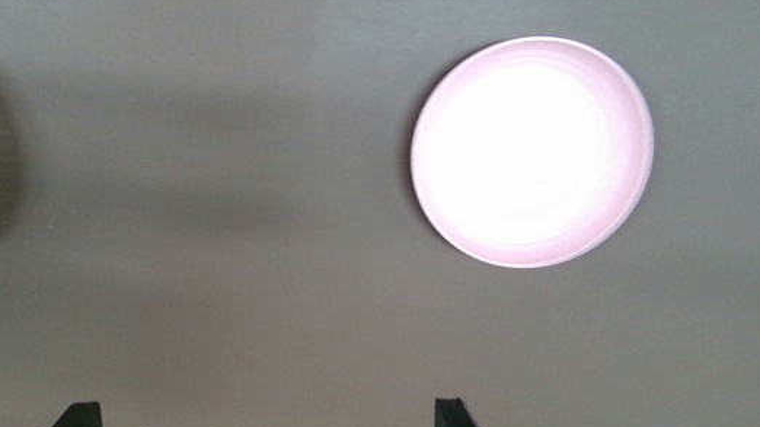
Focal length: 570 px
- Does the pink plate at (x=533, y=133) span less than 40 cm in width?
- yes
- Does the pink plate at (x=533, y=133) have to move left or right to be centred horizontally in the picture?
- left
